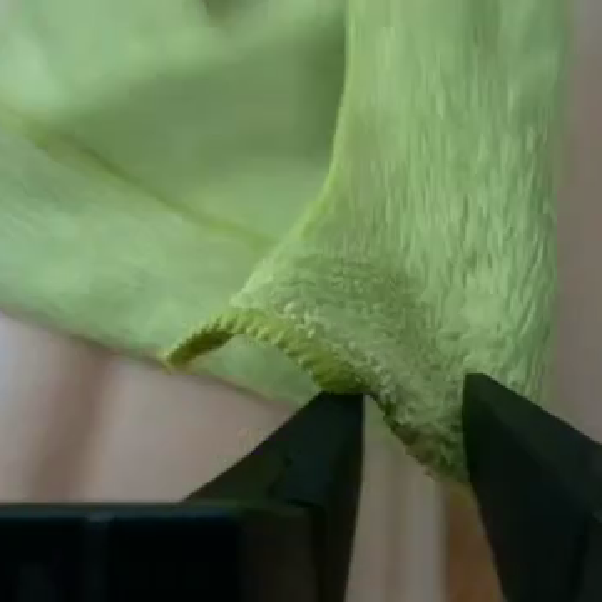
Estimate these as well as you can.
Looking at the image, how far left or right of the fingertips is the green cloth at 186,174 in cm? left by 6.7
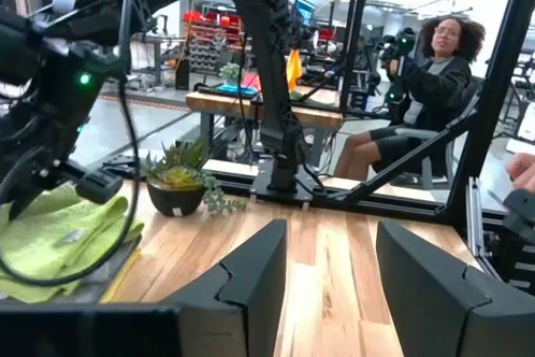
Looking at the image, how far left or right of the fingertips is the green cloth at 63,231 in cm? left by 30.3
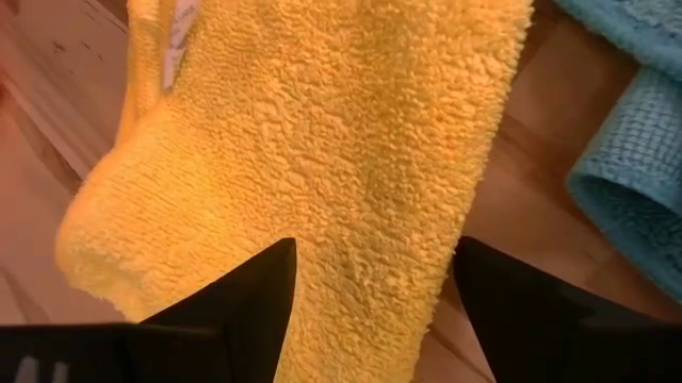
Looking at the image, how far left or right of the fingertips is the fuzzy yellow microfiber towel at 311,139 in cm? left by 2.3
